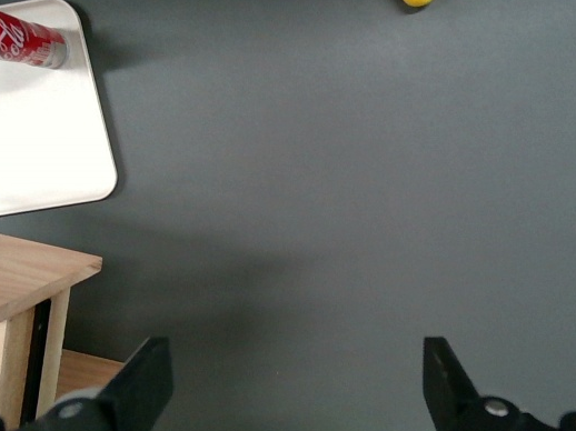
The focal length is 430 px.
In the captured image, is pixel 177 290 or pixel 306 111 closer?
pixel 306 111

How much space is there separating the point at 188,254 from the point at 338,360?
272 mm

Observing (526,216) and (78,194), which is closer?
(526,216)

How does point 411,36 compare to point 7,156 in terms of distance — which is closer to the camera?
point 411,36

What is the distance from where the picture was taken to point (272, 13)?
54.9cm

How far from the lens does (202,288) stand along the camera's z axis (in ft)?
2.10

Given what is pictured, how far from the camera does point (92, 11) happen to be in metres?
0.57

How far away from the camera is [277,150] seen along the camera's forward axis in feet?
1.93

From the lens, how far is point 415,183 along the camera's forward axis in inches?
22.81

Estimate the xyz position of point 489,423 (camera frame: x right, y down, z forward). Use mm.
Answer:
(43, 44, 88)

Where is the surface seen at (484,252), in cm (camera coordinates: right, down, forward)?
(27.9, 5.3, 59.1)

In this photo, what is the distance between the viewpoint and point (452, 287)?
1.989 feet

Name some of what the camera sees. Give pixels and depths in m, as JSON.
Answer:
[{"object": "drawer", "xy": [15, 281], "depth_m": 0.333}]

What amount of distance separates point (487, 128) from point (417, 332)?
1.015ft

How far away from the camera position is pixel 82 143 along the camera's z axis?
0.61 meters

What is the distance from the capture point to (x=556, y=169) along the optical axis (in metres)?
0.56

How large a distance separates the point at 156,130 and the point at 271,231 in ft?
0.69

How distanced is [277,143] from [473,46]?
0.948 ft
